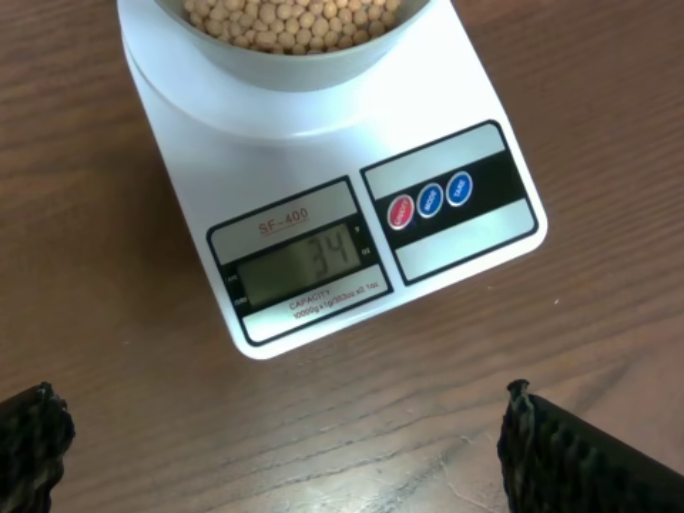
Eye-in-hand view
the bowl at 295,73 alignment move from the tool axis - 3 mm to the right, 58 mm up.
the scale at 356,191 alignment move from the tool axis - 31 mm to the right, 8 mm up.
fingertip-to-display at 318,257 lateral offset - 14 mm to the right.
